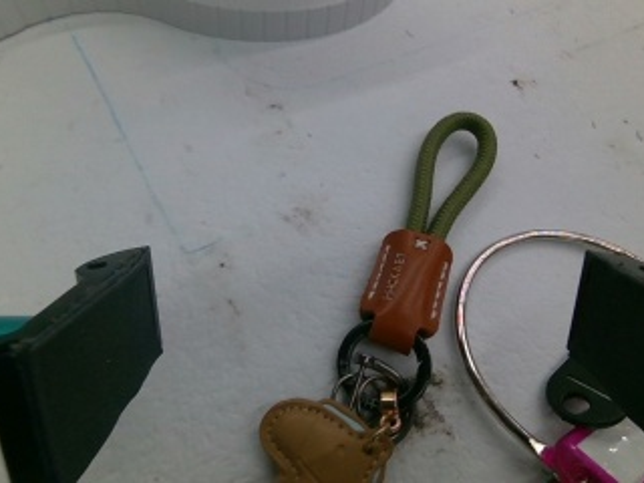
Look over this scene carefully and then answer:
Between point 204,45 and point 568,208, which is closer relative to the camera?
point 568,208

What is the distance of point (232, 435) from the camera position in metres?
0.122

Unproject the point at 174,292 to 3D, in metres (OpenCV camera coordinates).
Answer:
(-0.048, 0.017, 0.141)

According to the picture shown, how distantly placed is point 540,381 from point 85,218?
160mm

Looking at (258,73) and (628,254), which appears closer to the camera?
(628,254)

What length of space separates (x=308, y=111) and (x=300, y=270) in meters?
0.075

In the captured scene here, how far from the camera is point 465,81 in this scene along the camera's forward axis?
0.204m

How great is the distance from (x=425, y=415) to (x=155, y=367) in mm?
81

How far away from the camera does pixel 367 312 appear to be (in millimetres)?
133

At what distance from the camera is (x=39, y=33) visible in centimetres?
19.4

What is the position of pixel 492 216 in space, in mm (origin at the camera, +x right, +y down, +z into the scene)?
(65, -10, 167)

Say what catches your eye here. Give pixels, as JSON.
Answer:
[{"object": "large silver ring", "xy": [500, 302]}]

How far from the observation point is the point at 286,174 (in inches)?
6.61

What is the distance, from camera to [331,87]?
19.4 centimetres

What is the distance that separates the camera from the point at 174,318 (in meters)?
0.136

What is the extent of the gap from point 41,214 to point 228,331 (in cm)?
7.9

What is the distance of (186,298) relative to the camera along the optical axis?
0.140 m

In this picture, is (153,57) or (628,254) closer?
(628,254)
